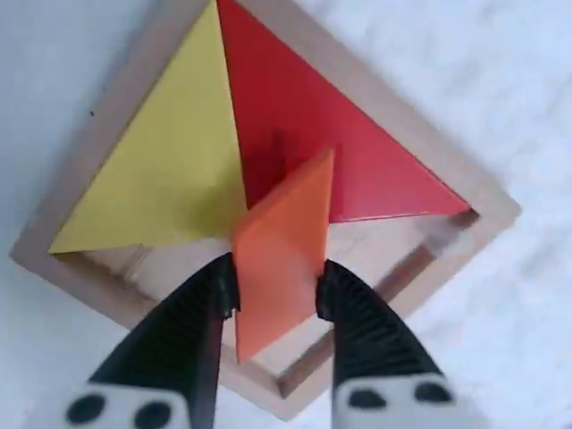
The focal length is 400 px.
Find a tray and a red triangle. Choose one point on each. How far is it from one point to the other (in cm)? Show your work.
Tray: pixel (483, 209), depth: about 12.9 cm
Red triangle: pixel (313, 134), depth: about 11.7 cm
Gap across the image: about 5.9 cm
Depth gap = 12.9 - 11.7 = 1.2 cm
Straight-line distance = sqrt(gap across the image^2 + depth gap^2) = sqrt(5.9^2 + 1.2^2) = 6.0 cm
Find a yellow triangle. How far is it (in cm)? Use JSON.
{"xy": [170, 187], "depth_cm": 12.4}
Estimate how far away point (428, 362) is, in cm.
8.6
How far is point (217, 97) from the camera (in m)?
0.113
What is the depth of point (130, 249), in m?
0.140
